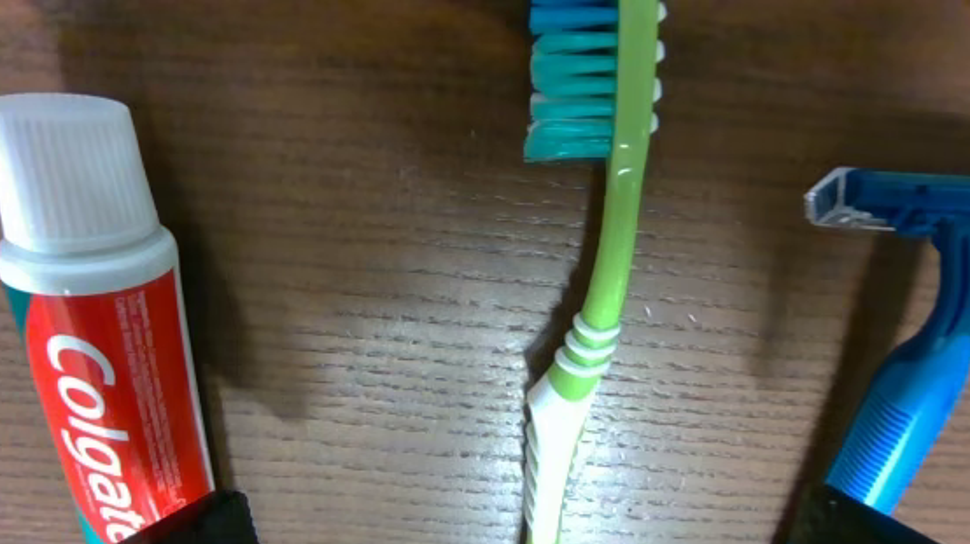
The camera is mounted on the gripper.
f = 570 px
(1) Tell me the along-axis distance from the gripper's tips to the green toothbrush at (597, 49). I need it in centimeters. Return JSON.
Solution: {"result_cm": 1.3}
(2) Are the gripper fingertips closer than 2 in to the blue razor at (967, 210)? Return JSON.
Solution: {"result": false}
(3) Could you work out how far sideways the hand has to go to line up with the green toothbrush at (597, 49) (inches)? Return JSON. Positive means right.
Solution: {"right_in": 0.5}
